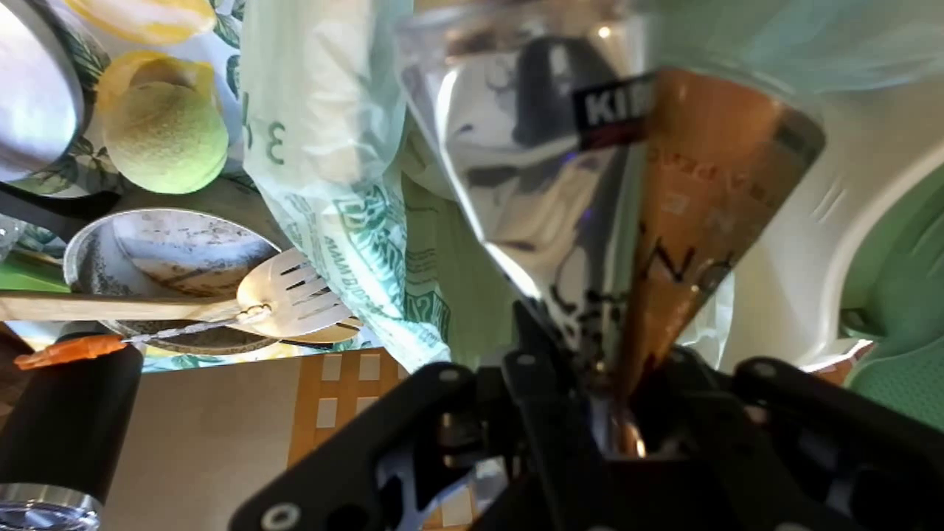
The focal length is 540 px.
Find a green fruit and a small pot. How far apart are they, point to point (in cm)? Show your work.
Green fruit: pixel (165, 127), depth: about 30.9 cm
Small pot: pixel (158, 245), depth: about 44.0 cm
Difference in the image plane: about 10.1 cm
Depth difference = 44.0 - 30.9 = 13.1 cm
Total distance = sqrt(difference in the image plane^2 + depth difference^2) = sqrt(10.1^2 + 13.1^2) = 16.5 cm
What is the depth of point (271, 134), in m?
0.16
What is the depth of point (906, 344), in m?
0.20
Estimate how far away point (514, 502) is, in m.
0.09
